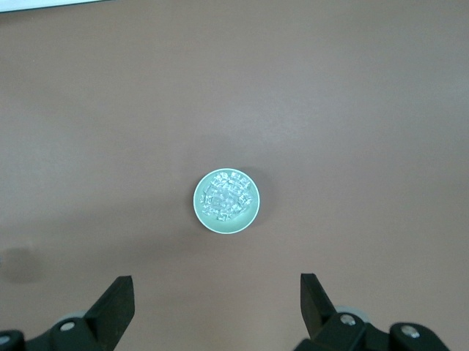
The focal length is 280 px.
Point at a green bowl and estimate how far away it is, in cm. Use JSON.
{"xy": [233, 226], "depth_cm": 59.4}
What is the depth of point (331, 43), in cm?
60.2
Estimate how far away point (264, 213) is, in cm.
63.0
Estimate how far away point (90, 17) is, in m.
0.586
